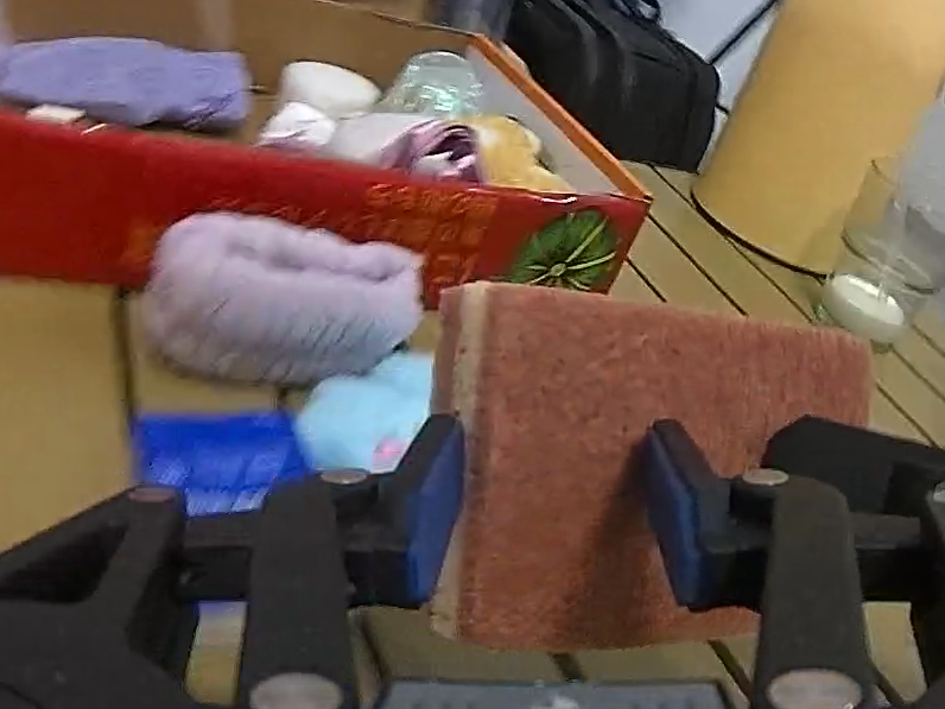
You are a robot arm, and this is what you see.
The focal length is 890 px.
1. If the light blue plush were shoved sideways into the yellow thermos jug, which side of the light blue plush would take the hit, right or left, as the camera sees it?
right
2. Using only one horizontal arrow key, which one, right or left, walks a crosshair from the yellow thermos jug onto the light blue plush?
left
3. If the image is covered over from the bottom upward, is the light blue plush hidden before the yellow thermos jug?
yes
